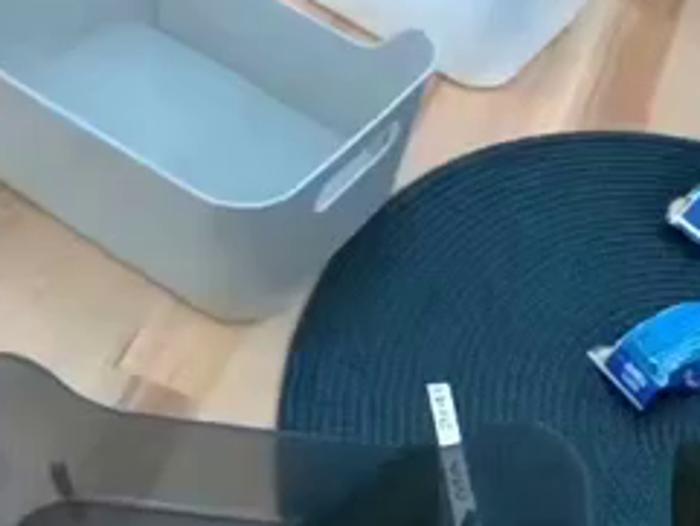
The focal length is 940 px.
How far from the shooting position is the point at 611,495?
0.36 metres

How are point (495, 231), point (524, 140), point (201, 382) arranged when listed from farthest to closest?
point (524, 140), point (495, 231), point (201, 382)

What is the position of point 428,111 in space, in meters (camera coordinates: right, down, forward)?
(0.043, -0.079, 0.504)

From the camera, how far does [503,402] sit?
1.279ft

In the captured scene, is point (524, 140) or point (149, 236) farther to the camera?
point (524, 140)

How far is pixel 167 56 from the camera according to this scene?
0.50 meters

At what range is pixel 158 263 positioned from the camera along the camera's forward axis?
39.9cm

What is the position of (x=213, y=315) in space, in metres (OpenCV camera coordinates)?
(-0.055, 0.023, 0.405)

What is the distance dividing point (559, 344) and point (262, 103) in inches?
7.64

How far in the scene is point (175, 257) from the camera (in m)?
0.39

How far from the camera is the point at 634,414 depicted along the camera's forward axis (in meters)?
0.39

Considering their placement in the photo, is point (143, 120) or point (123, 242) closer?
point (123, 242)

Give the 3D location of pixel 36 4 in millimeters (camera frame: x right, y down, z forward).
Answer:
(-146, -121, 477)

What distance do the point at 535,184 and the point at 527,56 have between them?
0.09 meters

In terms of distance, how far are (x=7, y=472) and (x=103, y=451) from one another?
0.03 meters

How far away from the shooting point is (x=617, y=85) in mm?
537

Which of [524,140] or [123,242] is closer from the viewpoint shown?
[123,242]

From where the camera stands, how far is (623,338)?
0.41 meters

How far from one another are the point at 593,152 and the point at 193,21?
0.711 ft

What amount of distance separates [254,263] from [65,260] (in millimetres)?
92

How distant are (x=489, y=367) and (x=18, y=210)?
215 mm

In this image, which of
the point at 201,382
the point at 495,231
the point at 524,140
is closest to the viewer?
the point at 201,382

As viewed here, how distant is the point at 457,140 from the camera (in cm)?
49.1
